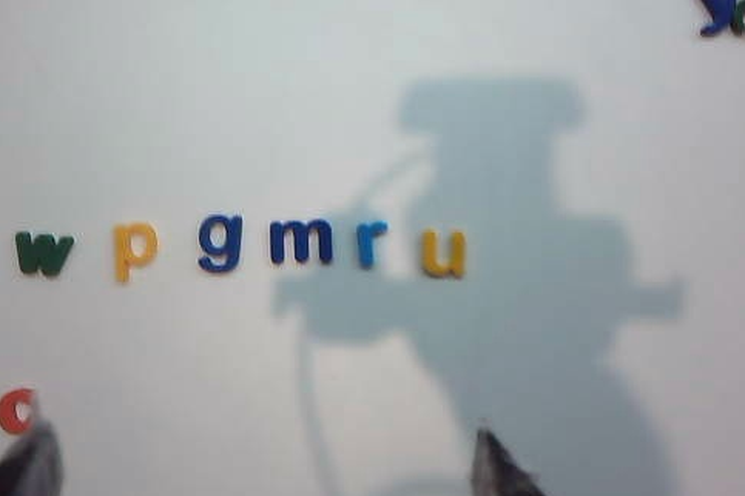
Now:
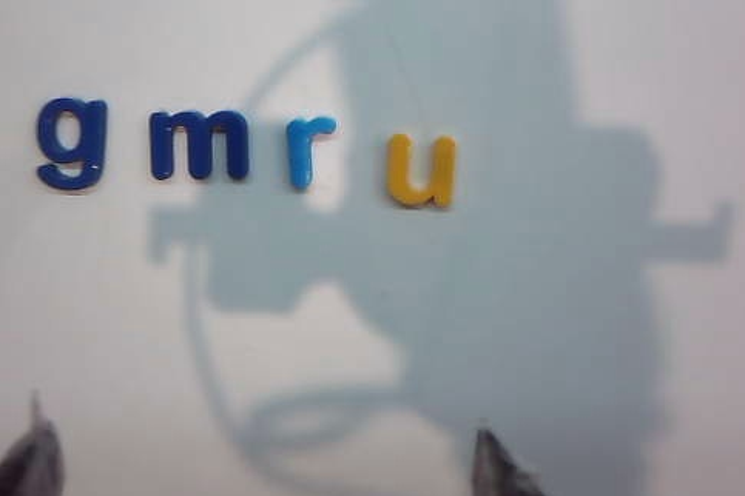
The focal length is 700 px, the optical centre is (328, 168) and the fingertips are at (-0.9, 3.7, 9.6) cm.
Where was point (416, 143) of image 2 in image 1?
[439, 235]
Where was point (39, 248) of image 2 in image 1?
[196, 313]
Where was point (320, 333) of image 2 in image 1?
[382, 364]
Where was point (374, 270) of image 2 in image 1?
[416, 319]
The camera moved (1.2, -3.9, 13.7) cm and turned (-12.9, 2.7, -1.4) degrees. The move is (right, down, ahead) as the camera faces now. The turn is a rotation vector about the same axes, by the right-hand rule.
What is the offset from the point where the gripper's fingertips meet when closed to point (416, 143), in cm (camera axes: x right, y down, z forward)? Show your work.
Same point in image 1: (439, 235)
Lens distortion: small
Without the rotation = (439, 235) rotated by (12.9, -2.7, 1.4) degrees = (406, 79)
Disparity in y = 79 − 143 = -64 px
Pixels from centre = 79 − 168 = -89 px
Depth = (focal length × move down − pixels from centre × move ahead) / disparity = (700 × (-3.9) − (-89) × 13.7) / (-64) = (-2730 − (-1219.3)) / (-64) = -1510.7 / (-64) = 23.6 cm
Right of the camera = (x − centre x) × depth / focal length = (416 − 328) × 23.6 / 700 = 3.0 cm
Down from the camera = (y − centre y) × depth / focal length = (143 − 168) × 23.6 / 700 = -0.8 cm
From the fingertips = (right, down, depth) − fingertips = (3.0, -0.8, 23.6) − (-0.9, 3.7, 9.6) = (3.9, -4.5, 14.0) cm
Between the fingers? no
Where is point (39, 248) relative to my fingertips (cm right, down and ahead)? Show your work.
Same point in image 1: (196, 313)
Lens distortion: small
Without the rotation = (196, 313) rotated by (12.9, -2.7, 1.4) degrees = (163, 150)
Disparity in x = 163 − 39 = 124 px
Pixels from centre = 163 − 328 = -165 px
Depth = (focal length × move right − pixels from centre × move ahead) / disparity = (700 × 1.2 − (-165) × 13.7) / 124 = (840 − (-2260.5)) / 124 = 3100.5 / 124 = 25.0 cm
Right of the camera = (x − centre x) × depth / focal length = (39 − 328) × 25.0 / 700 = -10.3 cm
Down from the camera = (y − centre y) × depth / focal length = (248 − 168) × 25.0 / 700 = 2.9 cm
From the fingertips = (right, down, depth) − fingertips = (-10.3, 2.9, 25.0) − (-0.9, 3.7, 9.6) = (-9.4, -0.8, 15.4) cm
Between the fingers? no
